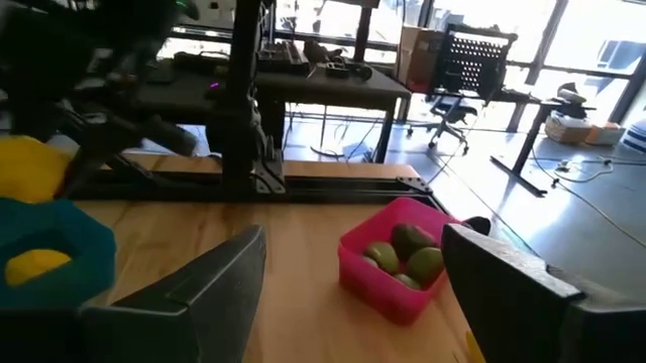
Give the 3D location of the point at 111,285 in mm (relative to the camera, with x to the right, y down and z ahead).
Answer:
(-255, 121, 381)

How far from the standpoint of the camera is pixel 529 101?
2.42 meters

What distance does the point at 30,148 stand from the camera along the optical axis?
247mm

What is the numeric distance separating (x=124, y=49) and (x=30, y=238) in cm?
35.2

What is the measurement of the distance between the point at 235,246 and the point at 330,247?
1.405ft

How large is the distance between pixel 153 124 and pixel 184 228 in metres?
0.28

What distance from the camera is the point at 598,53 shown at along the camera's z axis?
4.07 m

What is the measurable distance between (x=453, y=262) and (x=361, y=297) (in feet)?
1.12

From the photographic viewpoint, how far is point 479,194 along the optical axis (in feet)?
8.95

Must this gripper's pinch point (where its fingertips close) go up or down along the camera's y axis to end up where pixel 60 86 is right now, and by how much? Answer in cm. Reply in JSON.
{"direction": "up", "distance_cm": 8.6}

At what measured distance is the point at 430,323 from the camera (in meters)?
0.40

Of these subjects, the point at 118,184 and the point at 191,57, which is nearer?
the point at 118,184

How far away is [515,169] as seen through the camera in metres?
3.12

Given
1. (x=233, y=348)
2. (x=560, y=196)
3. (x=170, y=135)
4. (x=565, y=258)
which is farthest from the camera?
(x=560, y=196)

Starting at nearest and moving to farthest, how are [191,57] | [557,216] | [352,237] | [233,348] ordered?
[233,348]
[352,237]
[191,57]
[557,216]

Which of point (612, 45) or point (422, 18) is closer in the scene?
point (422, 18)

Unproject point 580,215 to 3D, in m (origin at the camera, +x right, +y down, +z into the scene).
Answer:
(2.010, 0.261, 2.597)

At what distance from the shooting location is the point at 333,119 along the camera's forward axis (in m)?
3.68

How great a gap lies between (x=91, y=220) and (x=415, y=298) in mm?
384

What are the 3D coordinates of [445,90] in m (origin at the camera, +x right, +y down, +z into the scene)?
(0.790, -0.627, 2.221)

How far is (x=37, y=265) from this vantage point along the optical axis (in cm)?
33.4

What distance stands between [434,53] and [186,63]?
5.313ft

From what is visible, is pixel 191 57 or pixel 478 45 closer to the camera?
pixel 191 57

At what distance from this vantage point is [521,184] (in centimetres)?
300.8

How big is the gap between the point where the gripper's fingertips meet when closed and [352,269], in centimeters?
31.3

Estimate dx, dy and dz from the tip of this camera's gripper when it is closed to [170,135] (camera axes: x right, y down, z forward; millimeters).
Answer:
(-137, -56, 152)

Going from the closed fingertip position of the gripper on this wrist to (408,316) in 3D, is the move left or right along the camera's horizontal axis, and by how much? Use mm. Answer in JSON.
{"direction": "right", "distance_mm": 82}
